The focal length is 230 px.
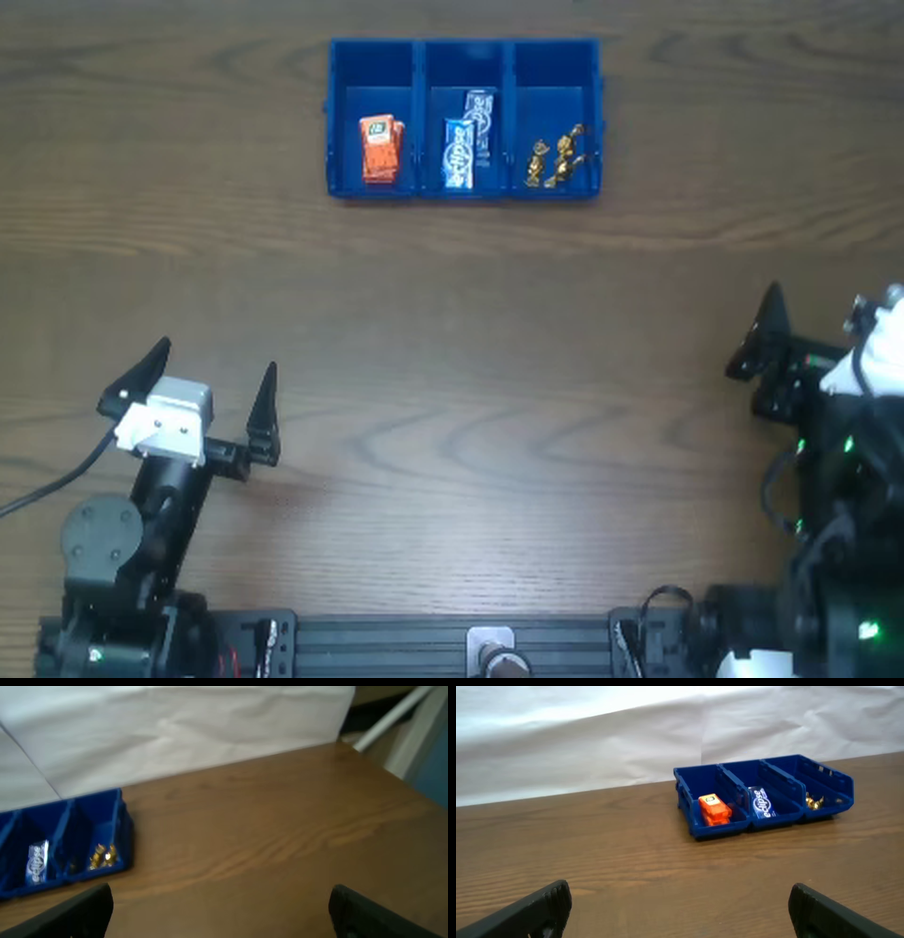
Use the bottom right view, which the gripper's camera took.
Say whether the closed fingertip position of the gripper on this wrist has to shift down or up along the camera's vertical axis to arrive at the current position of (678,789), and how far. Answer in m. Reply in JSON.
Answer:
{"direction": "up", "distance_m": 0.082}

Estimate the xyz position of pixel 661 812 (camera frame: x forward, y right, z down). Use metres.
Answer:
(0.492, -0.029, -0.002)

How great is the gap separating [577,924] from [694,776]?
1.130 feet

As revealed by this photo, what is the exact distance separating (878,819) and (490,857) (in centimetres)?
70.6

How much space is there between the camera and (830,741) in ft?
2.19

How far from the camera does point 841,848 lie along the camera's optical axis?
14.24 inches

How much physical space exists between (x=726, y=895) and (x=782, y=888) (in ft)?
0.26

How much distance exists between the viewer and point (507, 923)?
6.8cm

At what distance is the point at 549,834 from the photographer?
17.13 inches

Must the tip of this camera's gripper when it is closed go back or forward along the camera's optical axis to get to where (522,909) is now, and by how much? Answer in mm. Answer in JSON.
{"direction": "back", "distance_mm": 23}

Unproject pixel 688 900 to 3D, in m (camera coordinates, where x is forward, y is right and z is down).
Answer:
(0.294, 0.018, 0.113)

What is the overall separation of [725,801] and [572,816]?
327 mm

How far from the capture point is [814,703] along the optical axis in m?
0.60

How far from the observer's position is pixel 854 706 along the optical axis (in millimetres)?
625

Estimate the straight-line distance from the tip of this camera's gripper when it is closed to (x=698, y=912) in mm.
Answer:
203

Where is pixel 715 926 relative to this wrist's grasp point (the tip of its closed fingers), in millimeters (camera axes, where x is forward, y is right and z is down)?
(164, 46, 97)

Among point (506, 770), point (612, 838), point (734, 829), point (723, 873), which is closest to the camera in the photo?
point (723, 873)

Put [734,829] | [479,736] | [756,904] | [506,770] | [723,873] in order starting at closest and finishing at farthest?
[756,904]
[723,873]
[734,829]
[479,736]
[506,770]

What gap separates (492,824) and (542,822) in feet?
0.36

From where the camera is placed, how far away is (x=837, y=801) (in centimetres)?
42.3

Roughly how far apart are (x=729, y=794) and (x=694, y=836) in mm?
115

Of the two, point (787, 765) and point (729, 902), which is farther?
point (787, 765)

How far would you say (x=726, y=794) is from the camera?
0.45 m

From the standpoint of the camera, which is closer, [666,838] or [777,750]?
[666,838]

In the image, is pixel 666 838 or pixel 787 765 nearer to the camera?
pixel 666 838

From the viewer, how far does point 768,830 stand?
16.29 inches

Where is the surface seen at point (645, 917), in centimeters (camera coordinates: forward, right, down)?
(27.5, -3.6, 12.8)
